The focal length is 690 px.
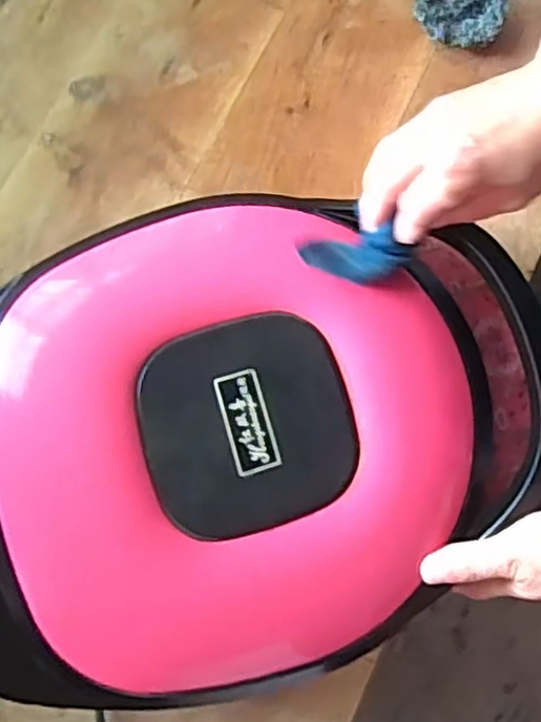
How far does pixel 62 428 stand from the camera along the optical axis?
46.6 cm

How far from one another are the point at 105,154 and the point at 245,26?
0.185 m

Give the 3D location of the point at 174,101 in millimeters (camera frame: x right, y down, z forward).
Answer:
(-91, -246, 638)

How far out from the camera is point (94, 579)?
1.502 ft

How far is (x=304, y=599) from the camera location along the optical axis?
1.554 ft

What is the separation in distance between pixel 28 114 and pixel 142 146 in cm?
11.3

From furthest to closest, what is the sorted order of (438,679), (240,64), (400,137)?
(438,679), (240,64), (400,137)

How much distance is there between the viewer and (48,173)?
629 mm

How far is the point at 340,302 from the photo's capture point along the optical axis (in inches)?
18.94

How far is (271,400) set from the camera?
477 mm

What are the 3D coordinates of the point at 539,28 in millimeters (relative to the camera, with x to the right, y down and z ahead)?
(263, -324, 626)

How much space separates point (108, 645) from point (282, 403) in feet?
0.589

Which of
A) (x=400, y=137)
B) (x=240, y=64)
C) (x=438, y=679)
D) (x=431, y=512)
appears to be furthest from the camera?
(x=438, y=679)

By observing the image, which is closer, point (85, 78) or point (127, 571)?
point (127, 571)

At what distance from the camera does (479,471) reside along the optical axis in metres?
0.521

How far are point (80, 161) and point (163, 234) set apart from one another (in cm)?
20.0

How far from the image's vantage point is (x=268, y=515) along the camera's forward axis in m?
0.465

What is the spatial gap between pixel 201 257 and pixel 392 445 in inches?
7.28

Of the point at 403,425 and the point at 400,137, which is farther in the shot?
the point at 403,425

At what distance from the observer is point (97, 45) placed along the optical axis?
0.653 metres

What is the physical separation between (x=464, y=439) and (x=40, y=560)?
28.6cm

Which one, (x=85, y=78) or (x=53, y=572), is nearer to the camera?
(x=53, y=572)

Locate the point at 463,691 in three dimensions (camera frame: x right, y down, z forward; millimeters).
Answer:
(335, 561, 1257)
